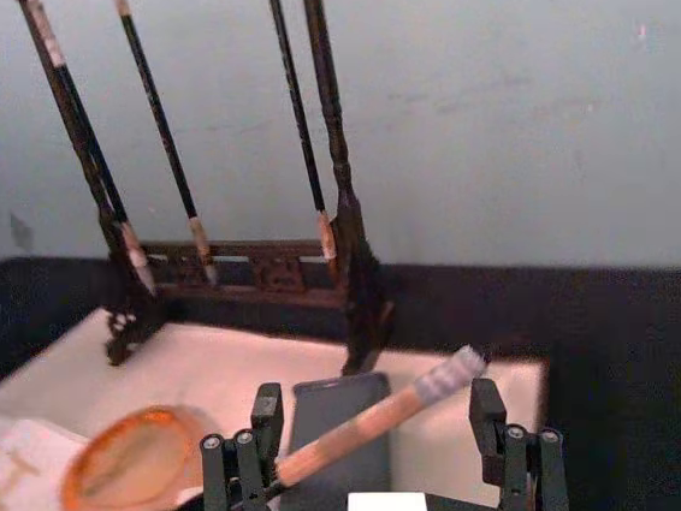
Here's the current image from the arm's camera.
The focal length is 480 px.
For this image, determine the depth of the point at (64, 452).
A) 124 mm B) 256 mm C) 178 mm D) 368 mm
D) 368 mm
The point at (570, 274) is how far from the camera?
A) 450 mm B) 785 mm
A) 450 mm
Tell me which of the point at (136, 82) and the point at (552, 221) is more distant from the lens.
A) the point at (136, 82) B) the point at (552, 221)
A) the point at (136, 82)
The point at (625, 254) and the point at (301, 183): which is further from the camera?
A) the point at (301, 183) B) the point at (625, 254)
A) the point at (301, 183)
